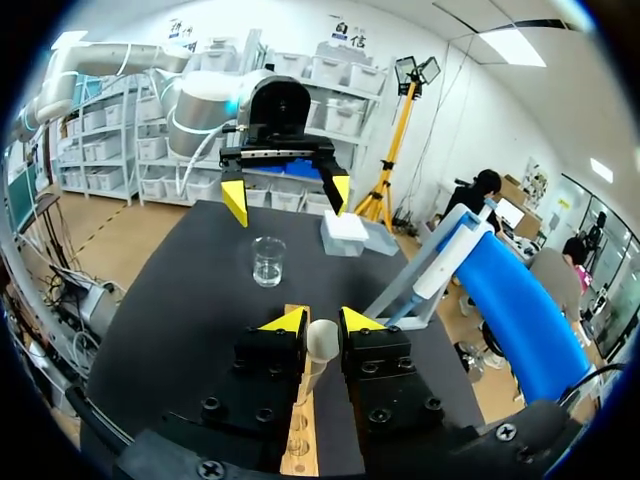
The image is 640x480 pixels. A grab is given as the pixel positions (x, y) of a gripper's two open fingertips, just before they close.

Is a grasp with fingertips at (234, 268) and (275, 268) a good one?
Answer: No

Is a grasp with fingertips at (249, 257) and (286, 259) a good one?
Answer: Yes

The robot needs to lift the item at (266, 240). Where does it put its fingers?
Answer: [[247, 258], [289, 261]]

